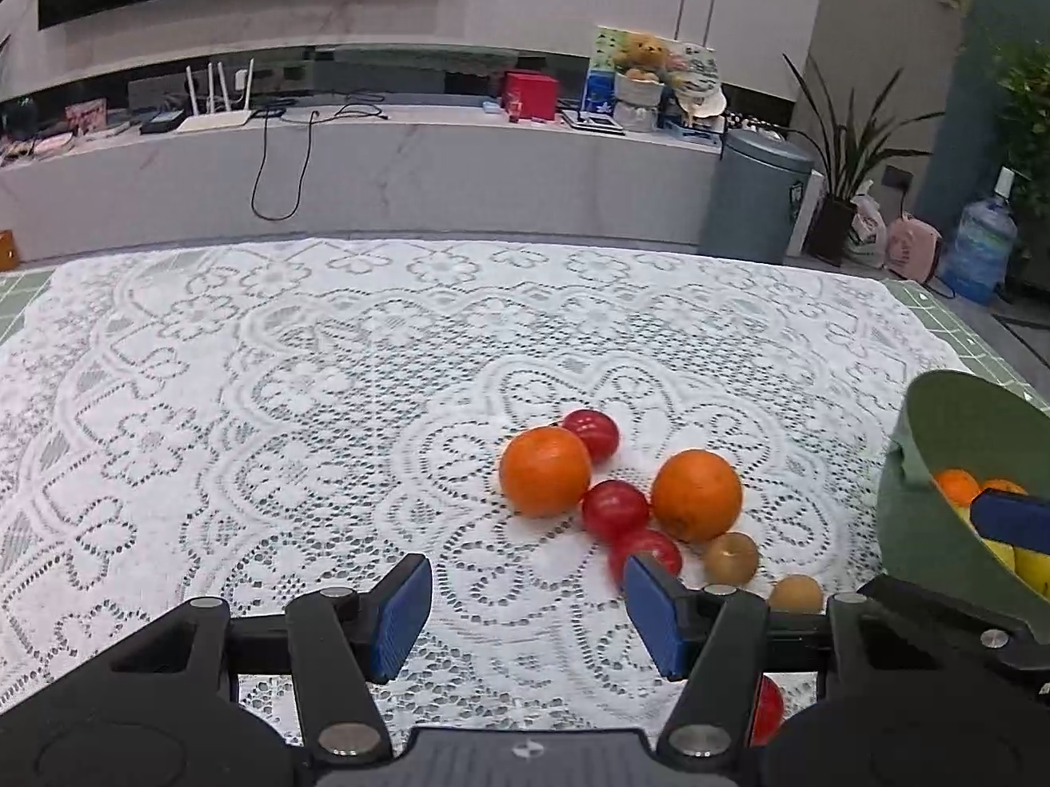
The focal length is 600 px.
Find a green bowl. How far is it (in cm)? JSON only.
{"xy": [956, 418], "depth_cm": 31.5}
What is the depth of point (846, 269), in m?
1.825
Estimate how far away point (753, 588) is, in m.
0.270
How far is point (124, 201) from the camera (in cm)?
126.9
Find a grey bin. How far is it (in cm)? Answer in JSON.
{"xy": [761, 173], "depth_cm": 135.8}
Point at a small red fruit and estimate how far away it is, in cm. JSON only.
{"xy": [592, 425], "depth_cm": 31.2}
